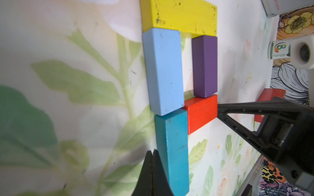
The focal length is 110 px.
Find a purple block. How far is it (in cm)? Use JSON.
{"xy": [204, 66], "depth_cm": 11.8}
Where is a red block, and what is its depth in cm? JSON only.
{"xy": [200, 113], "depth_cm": 12.2}
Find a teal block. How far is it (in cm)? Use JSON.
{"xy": [173, 152], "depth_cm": 10.2}
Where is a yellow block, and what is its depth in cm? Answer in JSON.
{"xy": [180, 17], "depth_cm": 8.9}
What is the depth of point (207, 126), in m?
0.162
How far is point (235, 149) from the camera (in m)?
0.250
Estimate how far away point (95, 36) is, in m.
0.069
